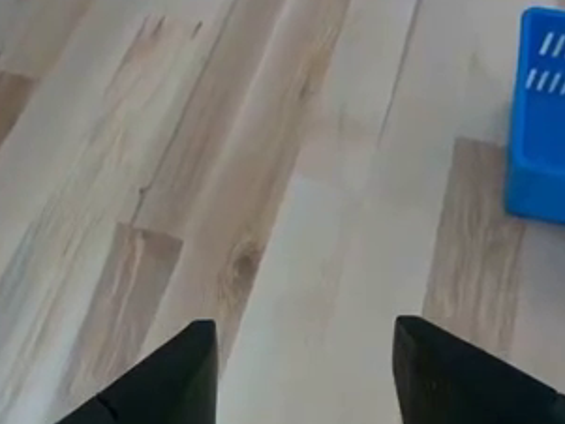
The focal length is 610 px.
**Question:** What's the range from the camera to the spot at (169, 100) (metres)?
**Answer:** That's 0.388 metres.

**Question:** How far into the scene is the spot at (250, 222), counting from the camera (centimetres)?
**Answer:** The spot at (250, 222) sits about 34.3 centimetres away.

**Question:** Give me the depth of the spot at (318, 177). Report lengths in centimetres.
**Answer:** Estimated at 36.0 centimetres.

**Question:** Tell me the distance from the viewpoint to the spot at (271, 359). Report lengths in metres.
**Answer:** 0.303 metres or so.

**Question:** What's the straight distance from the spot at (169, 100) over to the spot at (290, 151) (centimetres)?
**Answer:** It comes to 8.6 centimetres.

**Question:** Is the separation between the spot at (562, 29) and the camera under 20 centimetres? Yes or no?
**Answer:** No.

